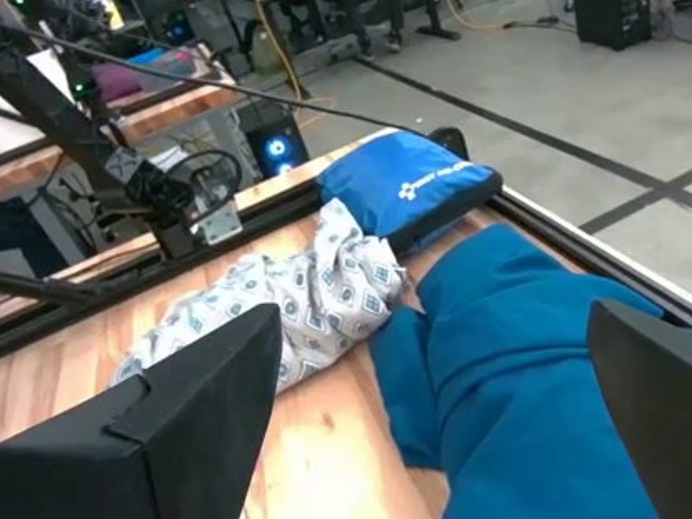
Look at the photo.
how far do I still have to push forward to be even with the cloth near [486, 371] Around 21.1 cm
